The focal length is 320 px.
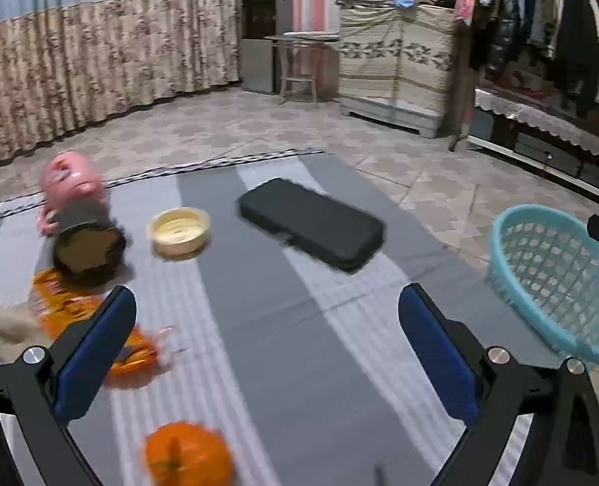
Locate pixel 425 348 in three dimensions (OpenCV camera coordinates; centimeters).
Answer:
(3.9, 3.4, 9.1)

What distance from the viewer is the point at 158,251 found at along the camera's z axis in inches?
11.89

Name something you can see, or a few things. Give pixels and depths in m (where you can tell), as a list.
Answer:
- basket (563, 274)
- grey striped tablecloth (266, 368): 0.218 m
- small orange fruit (187, 459): 0.129 m
- black case (313, 224): 0.326 m
- yellow bowl (180, 229): 0.317 m
- pink piggy bank (73, 180): 0.285 m

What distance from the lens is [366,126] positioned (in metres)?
2.048

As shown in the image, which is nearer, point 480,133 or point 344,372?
point 344,372

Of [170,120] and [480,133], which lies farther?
[170,120]

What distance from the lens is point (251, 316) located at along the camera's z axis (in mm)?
253

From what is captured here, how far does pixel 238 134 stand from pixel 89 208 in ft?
5.606

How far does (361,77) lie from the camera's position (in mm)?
1948

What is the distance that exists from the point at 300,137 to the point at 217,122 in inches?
24.05

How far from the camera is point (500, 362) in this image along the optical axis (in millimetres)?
67

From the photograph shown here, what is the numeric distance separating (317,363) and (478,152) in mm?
2083

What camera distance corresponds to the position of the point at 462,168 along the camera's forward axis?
1.625m

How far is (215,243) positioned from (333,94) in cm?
248.7

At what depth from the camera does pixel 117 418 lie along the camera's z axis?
16.9 cm

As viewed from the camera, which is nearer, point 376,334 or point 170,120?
point 376,334

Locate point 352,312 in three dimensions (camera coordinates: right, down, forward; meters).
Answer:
(0.044, 0.058, 0.261)

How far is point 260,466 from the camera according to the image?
0.160 meters
